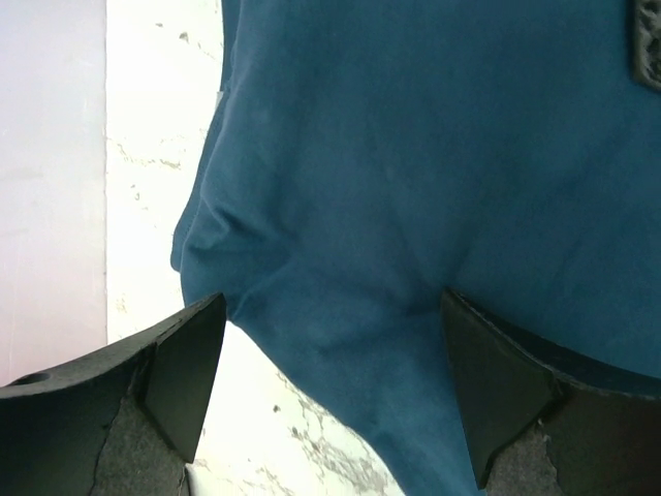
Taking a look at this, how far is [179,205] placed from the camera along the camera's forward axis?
0.275 m

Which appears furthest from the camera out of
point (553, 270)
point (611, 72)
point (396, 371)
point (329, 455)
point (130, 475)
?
point (329, 455)

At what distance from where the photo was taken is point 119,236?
0.350 m

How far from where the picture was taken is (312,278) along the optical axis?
17.2 centimetres

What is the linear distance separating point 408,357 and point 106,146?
0.293 metres

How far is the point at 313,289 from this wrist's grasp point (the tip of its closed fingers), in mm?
24

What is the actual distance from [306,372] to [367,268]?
0.057 meters

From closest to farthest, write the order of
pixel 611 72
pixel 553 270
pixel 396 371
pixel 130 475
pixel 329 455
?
pixel 130 475, pixel 611 72, pixel 553 270, pixel 396 371, pixel 329 455

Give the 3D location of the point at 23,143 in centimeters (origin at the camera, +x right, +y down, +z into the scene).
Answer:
(-21.8, -7.4, 27.9)

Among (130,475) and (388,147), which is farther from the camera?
(388,147)

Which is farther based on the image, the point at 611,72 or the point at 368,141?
the point at 368,141

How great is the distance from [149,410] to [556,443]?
0.083 m

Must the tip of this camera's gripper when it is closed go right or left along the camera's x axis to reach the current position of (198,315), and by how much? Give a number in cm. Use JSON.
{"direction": "left", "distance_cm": 3.9}

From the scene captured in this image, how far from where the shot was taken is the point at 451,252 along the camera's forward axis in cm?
14.2

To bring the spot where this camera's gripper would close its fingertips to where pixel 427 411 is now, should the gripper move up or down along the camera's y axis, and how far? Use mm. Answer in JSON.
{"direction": "down", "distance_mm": 44}

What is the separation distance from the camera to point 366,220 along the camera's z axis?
6.10 inches

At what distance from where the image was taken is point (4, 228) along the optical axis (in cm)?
30.2

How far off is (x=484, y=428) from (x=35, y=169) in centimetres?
33.8

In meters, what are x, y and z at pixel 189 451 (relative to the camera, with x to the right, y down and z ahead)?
(-0.042, 0.057, 0.114)

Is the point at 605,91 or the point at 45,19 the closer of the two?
the point at 605,91

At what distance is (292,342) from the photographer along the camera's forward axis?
0.178 m

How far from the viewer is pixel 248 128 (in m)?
0.161

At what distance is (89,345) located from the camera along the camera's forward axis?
43.2cm

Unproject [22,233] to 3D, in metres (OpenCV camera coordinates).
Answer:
(-0.246, -0.013, 0.314)

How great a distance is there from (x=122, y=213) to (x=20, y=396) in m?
0.313

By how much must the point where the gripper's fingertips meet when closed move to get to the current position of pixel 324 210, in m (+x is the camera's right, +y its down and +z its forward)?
(-0.003, -0.034, 0.013)

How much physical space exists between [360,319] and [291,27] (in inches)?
4.44
